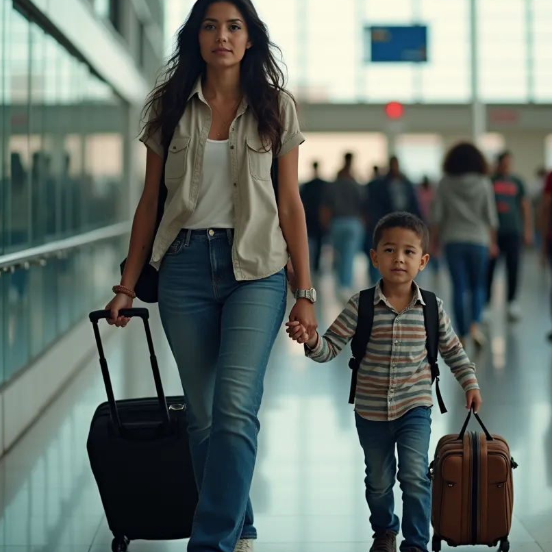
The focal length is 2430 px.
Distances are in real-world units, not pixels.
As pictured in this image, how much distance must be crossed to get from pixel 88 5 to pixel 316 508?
1152 cm

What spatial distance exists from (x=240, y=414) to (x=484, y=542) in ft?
4.21

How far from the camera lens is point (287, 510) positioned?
9474 mm

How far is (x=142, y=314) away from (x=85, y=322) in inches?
530

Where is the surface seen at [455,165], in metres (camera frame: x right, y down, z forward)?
(1.47, -0.90, 19.76)

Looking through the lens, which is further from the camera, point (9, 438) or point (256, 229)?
point (9, 438)

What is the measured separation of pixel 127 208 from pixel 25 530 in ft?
85.4

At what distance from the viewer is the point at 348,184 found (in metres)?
30.6

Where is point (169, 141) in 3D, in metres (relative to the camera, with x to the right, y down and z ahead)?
(-0.33, -0.42, 7.53)

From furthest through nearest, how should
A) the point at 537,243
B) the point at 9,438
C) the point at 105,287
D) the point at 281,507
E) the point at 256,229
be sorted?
the point at 537,243, the point at 105,287, the point at 9,438, the point at 281,507, the point at 256,229

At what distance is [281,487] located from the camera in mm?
10239

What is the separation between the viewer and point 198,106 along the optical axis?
297 inches

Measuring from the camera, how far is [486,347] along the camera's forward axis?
2042cm

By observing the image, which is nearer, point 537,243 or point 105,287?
point 105,287

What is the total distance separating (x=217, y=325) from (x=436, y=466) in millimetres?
1050

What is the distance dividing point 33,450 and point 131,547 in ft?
12.4

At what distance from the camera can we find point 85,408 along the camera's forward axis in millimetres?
14698

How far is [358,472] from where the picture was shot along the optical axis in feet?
35.3

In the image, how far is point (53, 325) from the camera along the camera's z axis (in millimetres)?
17240

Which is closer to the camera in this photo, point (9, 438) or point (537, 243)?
point (9, 438)

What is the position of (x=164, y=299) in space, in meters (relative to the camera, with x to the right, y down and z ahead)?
(-0.34, 0.07, 7.41)

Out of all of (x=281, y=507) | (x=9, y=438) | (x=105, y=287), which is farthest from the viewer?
(x=105, y=287)

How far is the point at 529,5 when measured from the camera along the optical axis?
249ft
